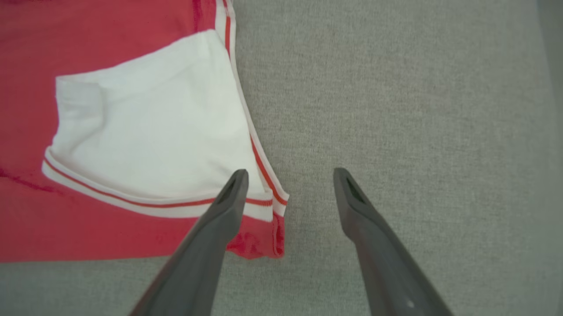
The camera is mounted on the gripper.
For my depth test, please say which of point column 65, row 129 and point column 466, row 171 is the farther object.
Point column 466, row 171

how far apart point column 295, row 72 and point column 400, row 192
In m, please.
Around 0.117 m

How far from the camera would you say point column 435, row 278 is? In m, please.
Around 0.149 m

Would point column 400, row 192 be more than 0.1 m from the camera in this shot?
Yes

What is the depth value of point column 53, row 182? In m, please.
Around 0.140 m

